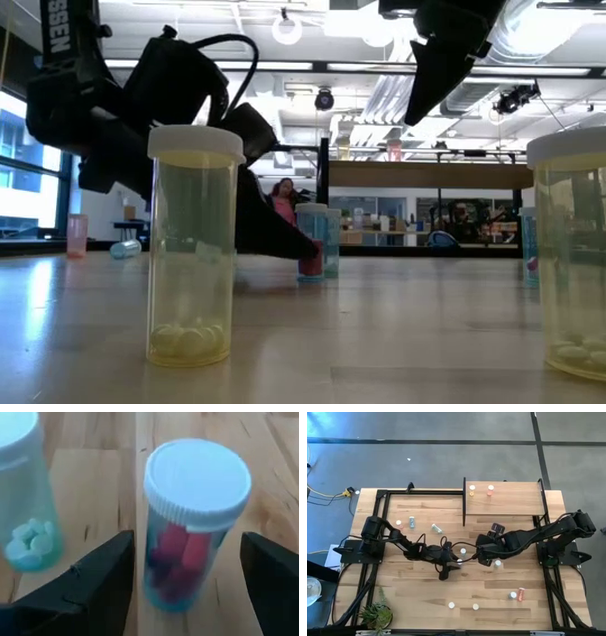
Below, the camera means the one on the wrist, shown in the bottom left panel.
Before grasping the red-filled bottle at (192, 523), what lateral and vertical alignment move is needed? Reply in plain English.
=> 0.4cm to the left and 2.5cm up to line up with the red-filled bottle at (192, 523).
